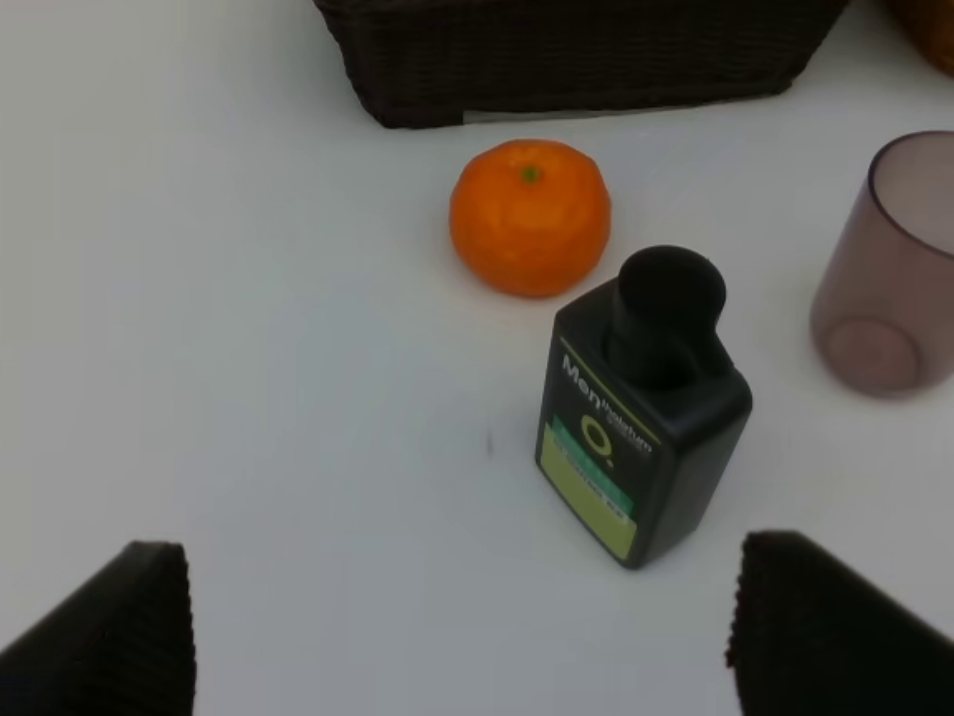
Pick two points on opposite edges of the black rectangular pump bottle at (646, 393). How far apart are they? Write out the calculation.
True span ≈ 8.1 cm
Edges: (575, 301), (717, 483)
Span in pixels = √((717 - 575)² + (483 - 301)²) = 231 px
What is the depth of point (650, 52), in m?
0.507
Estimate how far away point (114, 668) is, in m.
0.096
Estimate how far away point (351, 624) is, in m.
0.374
